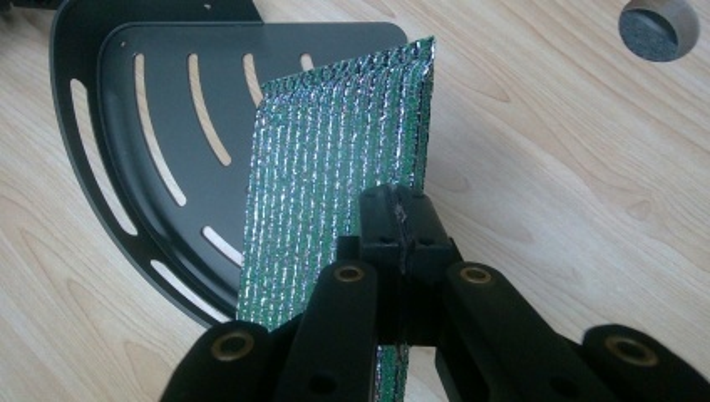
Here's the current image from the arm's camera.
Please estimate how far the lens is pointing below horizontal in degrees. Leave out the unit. 82
